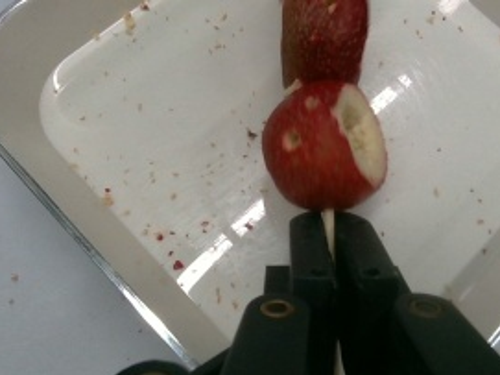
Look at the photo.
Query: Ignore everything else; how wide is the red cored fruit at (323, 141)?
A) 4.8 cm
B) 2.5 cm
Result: B)
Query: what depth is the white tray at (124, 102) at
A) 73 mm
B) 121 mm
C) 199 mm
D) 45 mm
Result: B)
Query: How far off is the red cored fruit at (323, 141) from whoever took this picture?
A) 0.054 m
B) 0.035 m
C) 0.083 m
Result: C)
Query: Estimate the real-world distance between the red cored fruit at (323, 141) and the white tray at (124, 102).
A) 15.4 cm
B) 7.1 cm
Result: B)
